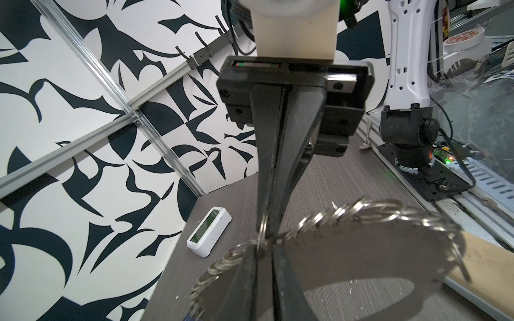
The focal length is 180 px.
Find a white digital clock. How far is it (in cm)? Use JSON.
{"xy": [202, 240], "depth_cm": 51.0}
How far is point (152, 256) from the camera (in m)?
0.585
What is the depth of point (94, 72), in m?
0.624
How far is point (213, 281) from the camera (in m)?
0.098
